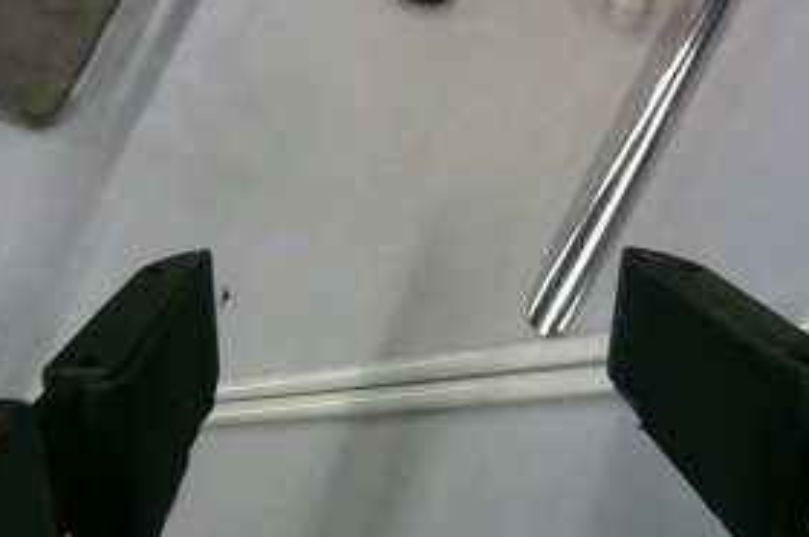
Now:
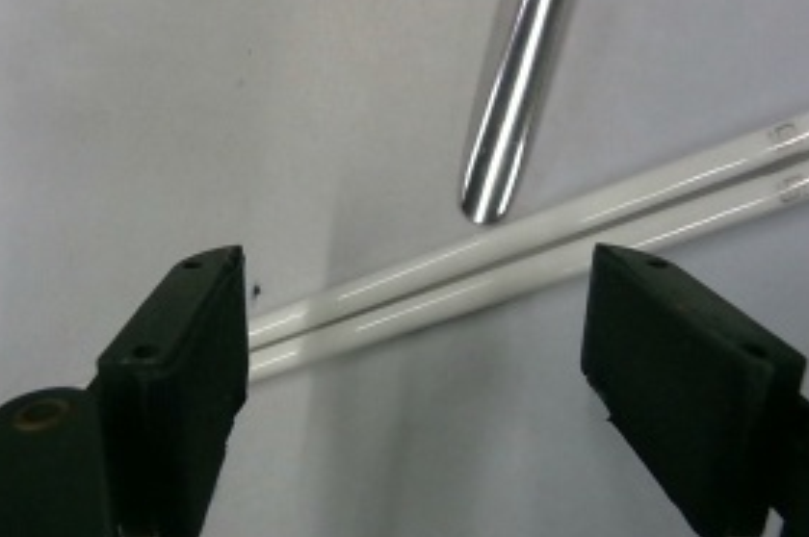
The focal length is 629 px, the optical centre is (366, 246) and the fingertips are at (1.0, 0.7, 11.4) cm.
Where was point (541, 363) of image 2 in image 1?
[573, 459]
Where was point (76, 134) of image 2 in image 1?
[235, 188]
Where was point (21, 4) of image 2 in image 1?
[220, 83]
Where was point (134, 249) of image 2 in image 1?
[258, 287]
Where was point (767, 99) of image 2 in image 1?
[786, 290]
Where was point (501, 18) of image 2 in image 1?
[587, 182]
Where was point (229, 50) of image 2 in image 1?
[372, 154]
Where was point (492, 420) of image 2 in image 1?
[520, 497]
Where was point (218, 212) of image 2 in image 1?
[333, 273]
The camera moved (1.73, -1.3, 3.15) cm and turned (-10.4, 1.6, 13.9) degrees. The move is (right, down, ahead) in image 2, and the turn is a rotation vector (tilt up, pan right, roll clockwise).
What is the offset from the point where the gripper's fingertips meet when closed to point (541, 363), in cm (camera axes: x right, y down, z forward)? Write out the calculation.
Same point in image 1: (573, 459)
Lens distortion: small
Without the rotation = (573, 459) rotated by (10.4, -1.6, -13.9) degrees = (576, 287)
Disparity in y = 287 - 363 = -76 px
Pixels from centre = 287 - 246 = 41 px
Depth = (focal length * move down - pixels from centre * move ahead) / disparity = (629 * (-1.3) - 41 * 3.15) / (-76) = (-817.7 - 129.15) / (-76) = -946.85 / (-76) = 12.5 cm
Right of the camera = (x - centre x) * depth / focal length = (541 - 366) * 12.5 / 629 = 3.5 cm
Down from the camera = (y - centre y) * depth / focal length = (363 - 246) * 12.5 / 629 = 2.3 cm
Offset = (right, down, depth) - fingertips = (3.5, 2.3, 12.5) - (1.0, 0.7, 11.4) = (2.5, 1.6, 1.1) cm
Between the fingers? no
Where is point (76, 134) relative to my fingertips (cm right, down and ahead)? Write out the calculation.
Same point in image 1: (235, 188)
Lens distortion: small
Without the rotation = (235, 188) rotated by (10.4, -1.6, -13.9) degrees = (188, 107)
Disparity in x = 188 - 76 = 112 px
Pixels from centre = 188 - 366 = -178 px
Depth = (focal length * move right - pixels from centre * move ahead) / disparity = (629 * 1.73 - (-178) * 3.15) / 112 = (1088.17 - (-560.7)) / 112 = 1648.87 / 112 = 14.7 cm
Right of the camera = (x - centre x) * depth / focal length = (76 - 366) * 14.7 / 629 = -6.8 cm
Down from the camera = (y - centre y) * depth / focal length = (134 - 246) * 14.7 / 629 = -2.6 cm
Offset = (right, down, depth) - fingertips = (-6.8, -2.6, 14.7) - (1.0, 0.7, 11.4) = (-7.8, -3.3, 3.3) cm
Between the fingers? no
